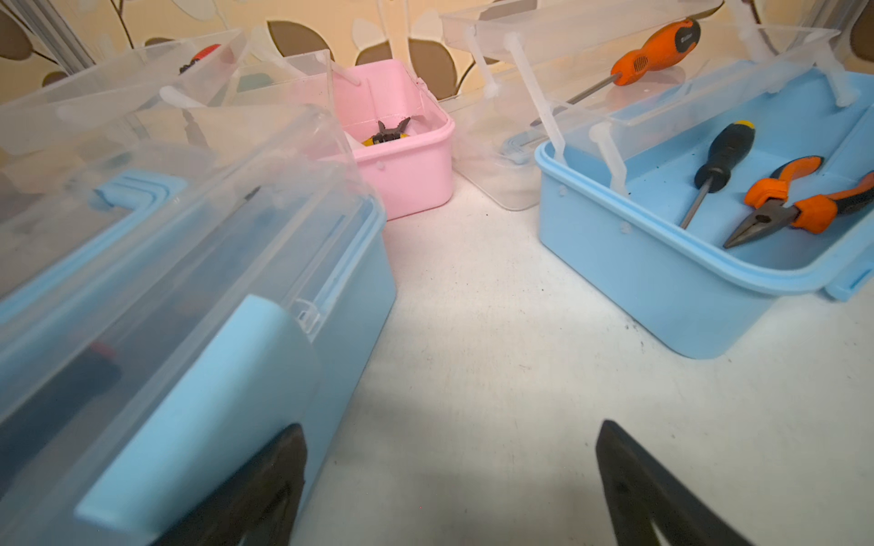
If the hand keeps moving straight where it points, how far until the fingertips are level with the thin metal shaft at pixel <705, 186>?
7.6 inches
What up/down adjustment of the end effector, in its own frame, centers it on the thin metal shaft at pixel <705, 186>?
up 1.3 inches
